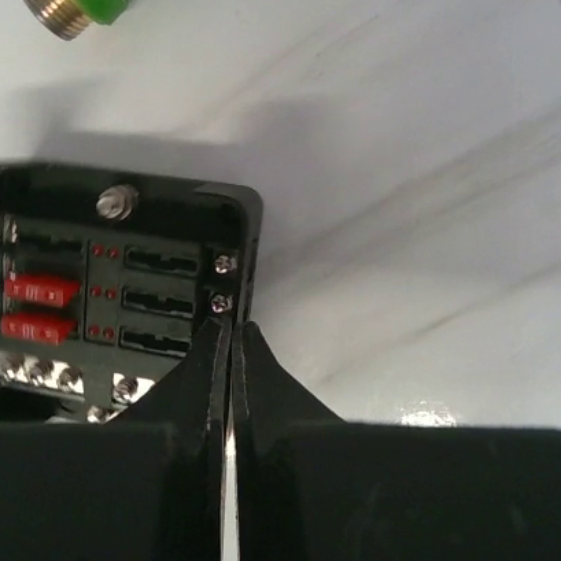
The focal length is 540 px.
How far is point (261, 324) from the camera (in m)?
0.181
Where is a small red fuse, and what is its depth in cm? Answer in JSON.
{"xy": [40, 290], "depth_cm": 15.8}
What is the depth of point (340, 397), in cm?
18.1
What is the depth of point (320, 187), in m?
0.168
